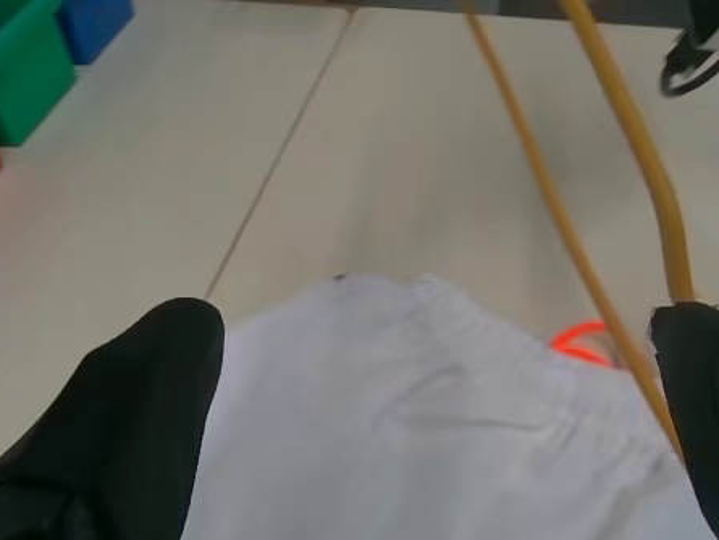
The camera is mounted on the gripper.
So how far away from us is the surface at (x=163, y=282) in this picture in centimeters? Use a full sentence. The distance between the lens and the surface at (x=163, y=282) is 39.5 centimetres.
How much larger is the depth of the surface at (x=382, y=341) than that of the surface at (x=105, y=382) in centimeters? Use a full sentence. The front-to-back separation from the surface at (x=105, y=382) back to the surface at (x=382, y=341) is 25.5 centimetres.
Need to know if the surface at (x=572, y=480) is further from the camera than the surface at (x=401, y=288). no
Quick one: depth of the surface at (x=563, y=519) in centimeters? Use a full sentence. Measured from the camera, the surface at (x=563, y=519) is 26.9 centimetres away.
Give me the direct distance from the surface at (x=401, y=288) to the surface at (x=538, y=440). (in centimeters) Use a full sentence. The actual distance between the surface at (x=401, y=288) and the surface at (x=538, y=440) is close to 10.9 centimetres.
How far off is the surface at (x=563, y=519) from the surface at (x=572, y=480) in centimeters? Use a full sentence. distance from the surface at (x=572, y=480) to the surface at (x=563, y=519) is roughly 1.9 centimetres
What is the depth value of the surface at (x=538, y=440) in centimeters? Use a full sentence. The distance between the camera and the surface at (x=538, y=440) comes out to 29.2 centimetres.
